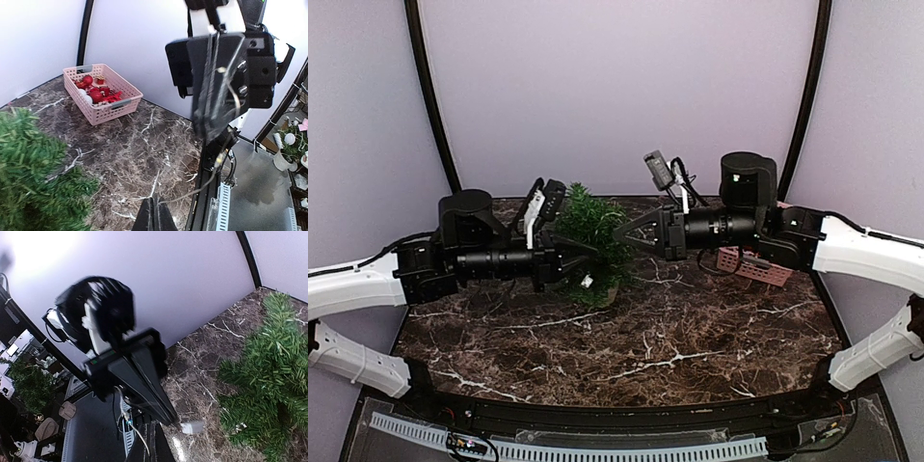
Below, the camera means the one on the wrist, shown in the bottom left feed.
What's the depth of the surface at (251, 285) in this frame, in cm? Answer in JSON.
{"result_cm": 70.2}

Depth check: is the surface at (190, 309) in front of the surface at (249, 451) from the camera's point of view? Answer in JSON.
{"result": false}

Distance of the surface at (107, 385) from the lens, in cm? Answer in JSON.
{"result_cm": 17.3}

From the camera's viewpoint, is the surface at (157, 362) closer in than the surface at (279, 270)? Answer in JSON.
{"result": true}

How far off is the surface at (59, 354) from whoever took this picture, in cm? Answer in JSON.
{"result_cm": 68.4}

